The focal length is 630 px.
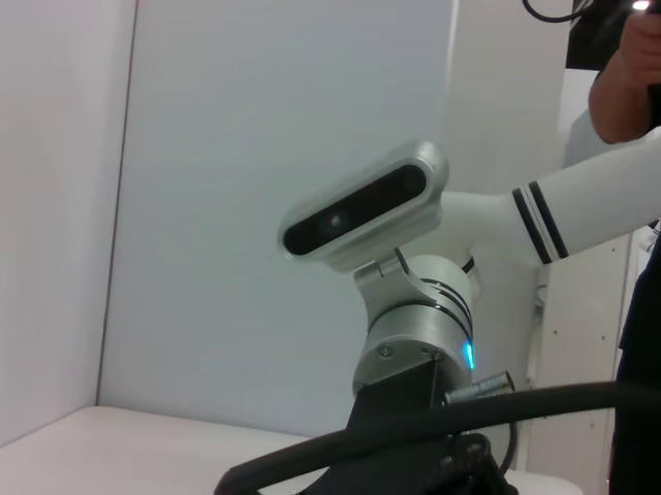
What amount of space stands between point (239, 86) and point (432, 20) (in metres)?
0.239

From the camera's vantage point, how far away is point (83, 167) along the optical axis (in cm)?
70.8

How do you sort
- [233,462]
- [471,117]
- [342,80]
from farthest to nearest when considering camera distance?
[471,117], [342,80], [233,462]

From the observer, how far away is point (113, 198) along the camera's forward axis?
78.2 centimetres

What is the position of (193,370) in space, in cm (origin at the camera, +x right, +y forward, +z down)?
(-16.1, 77.9, 14.9)

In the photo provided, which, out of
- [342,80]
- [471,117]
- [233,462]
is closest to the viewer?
[233,462]

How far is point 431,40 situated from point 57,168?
0.435 metres

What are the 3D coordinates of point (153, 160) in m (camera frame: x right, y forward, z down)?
(-0.212, 0.784, -0.112)

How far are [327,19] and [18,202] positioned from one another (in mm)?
400

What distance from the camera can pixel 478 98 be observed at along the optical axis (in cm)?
166.4

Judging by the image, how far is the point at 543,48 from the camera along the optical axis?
1669mm

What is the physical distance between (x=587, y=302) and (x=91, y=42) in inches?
58.65

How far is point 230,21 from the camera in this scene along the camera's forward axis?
2.514ft

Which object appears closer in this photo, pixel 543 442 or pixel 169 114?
pixel 169 114

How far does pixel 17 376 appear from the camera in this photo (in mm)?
627

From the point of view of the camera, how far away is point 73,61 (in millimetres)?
670

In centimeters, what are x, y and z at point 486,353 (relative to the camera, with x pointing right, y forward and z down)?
(44.2, 171.3, 28.0)

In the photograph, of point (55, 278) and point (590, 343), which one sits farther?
point (590, 343)

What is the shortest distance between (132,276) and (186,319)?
87 mm

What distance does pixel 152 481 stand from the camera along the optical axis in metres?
0.586

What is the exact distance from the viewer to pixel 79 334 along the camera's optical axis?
0.738 metres

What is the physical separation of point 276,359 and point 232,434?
0.326 ft
